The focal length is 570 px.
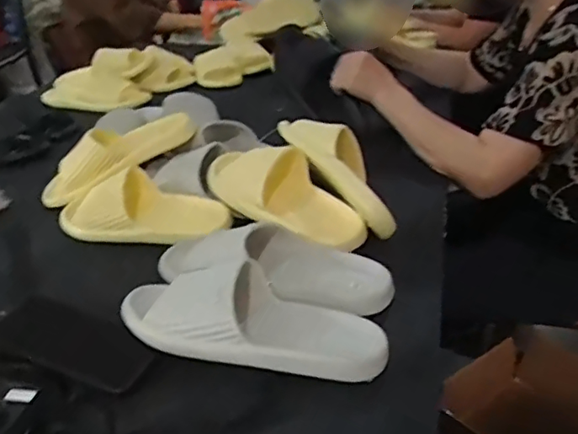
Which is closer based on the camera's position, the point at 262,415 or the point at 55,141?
the point at 262,415

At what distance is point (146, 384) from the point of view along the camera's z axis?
533mm

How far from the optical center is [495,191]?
37.32 inches

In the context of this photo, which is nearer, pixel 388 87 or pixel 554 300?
pixel 388 87

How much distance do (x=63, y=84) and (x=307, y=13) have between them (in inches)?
47.58

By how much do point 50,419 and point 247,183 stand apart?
398mm

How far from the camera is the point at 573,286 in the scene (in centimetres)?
110.8

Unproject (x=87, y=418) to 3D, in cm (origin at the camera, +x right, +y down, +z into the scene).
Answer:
(-17.6, 17.6, 50.2)

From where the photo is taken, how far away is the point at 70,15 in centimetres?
225.1

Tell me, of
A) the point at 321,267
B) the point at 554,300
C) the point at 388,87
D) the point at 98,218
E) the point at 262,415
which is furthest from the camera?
the point at 554,300

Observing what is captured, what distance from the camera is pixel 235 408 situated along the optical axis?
19.81 inches

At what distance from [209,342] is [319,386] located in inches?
4.33

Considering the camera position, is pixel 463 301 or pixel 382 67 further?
pixel 463 301

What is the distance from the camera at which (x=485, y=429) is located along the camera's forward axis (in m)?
1.082

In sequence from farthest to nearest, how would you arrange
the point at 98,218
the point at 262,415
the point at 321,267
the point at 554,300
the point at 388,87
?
the point at 554,300, the point at 388,87, the point at 98,218, the point at 321,267, the point at 262,415

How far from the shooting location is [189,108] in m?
1.118

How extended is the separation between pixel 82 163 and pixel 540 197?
785mm

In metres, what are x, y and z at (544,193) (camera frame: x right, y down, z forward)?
(0.456, -0.042, 1.027)

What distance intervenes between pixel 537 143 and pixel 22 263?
76.4 cm

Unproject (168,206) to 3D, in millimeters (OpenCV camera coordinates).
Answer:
(-170, -14, 813)

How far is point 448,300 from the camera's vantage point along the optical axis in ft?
3.798

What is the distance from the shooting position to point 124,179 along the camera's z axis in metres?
0.797

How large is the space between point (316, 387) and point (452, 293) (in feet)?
2.252
